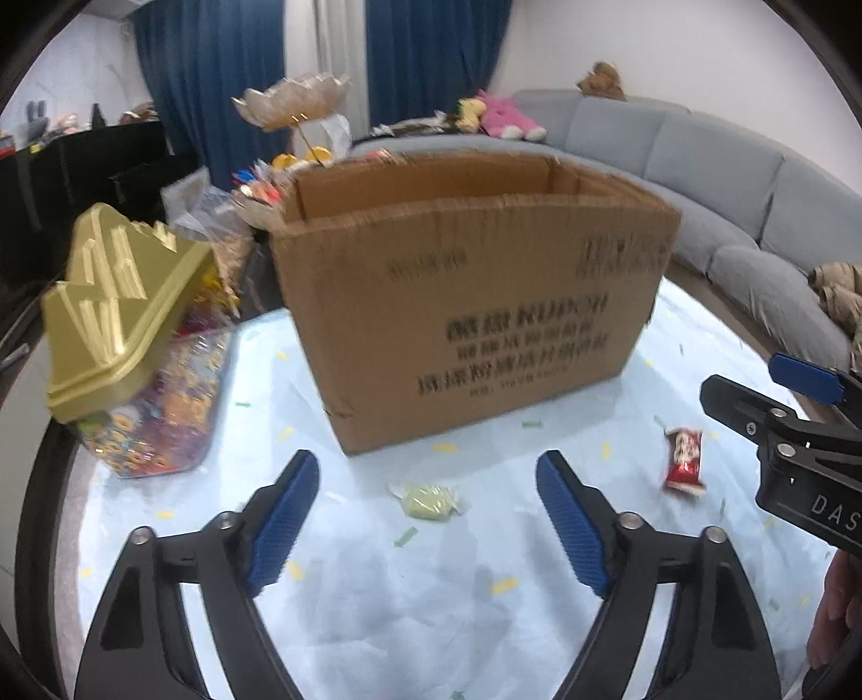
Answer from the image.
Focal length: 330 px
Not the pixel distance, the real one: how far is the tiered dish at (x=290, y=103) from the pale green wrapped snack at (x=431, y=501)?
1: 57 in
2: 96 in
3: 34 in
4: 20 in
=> 4
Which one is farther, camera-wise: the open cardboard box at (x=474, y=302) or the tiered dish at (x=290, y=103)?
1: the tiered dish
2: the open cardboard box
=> 1
